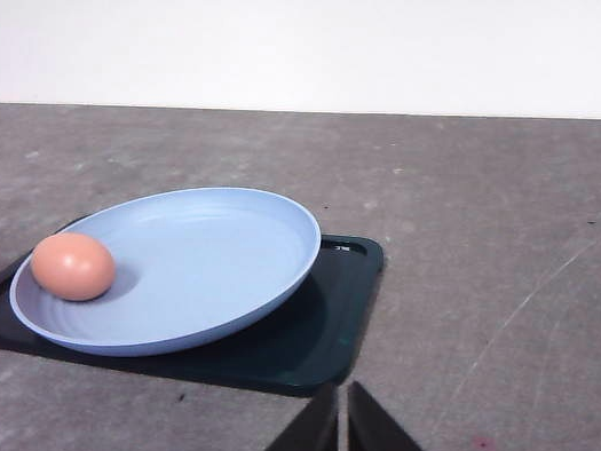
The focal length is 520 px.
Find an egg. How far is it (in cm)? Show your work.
Pixel: (72, 266)
Edges: (72, 232), (72, 300)
Apparent size = 300 − 232 = 68 px
Actual size ≈ 4.5 cm
Depth = focal length × actual size / apparent size = 520 × 4.5 / 68 = 34.4 cm
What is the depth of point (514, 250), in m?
0.401
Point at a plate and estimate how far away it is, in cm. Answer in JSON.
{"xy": [210, 258], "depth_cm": 38.1}
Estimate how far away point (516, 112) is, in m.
0.678
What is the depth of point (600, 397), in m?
0.274
